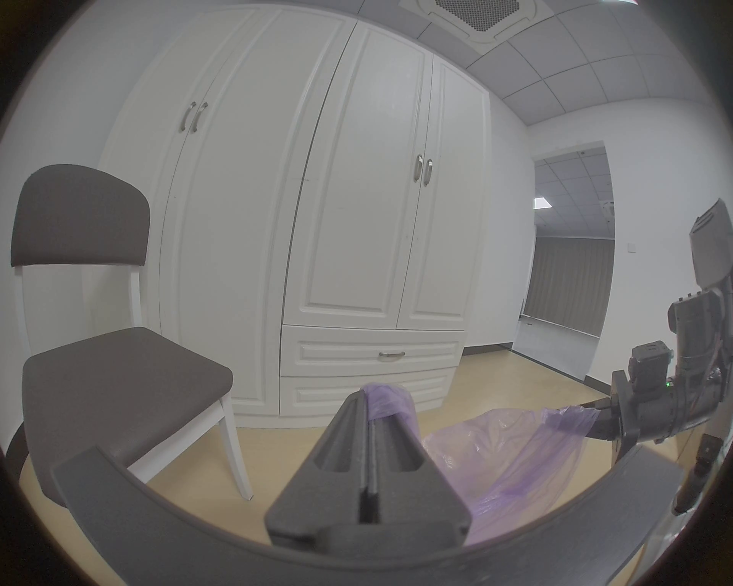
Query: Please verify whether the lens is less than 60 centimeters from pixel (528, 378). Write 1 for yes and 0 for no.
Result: 0
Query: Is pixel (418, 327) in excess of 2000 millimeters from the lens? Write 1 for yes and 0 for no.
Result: 0
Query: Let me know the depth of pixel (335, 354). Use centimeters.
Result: ~65.3 centimeters
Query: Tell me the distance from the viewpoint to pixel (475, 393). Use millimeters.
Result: ~1087 millimeters
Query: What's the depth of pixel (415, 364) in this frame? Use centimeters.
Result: ~78.4 centimeters
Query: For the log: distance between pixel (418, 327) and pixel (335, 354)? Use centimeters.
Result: ~33.8 centimeters
